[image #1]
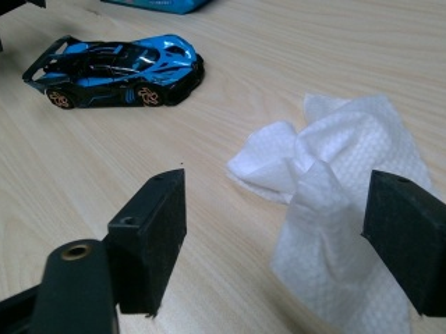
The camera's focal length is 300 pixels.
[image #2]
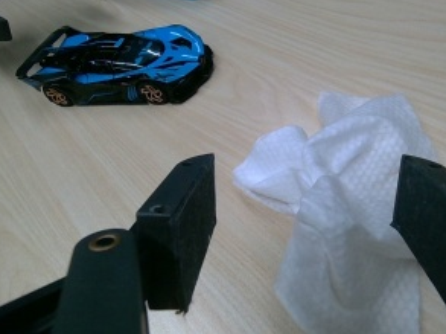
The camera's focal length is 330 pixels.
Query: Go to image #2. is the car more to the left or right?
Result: left
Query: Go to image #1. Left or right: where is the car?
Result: left
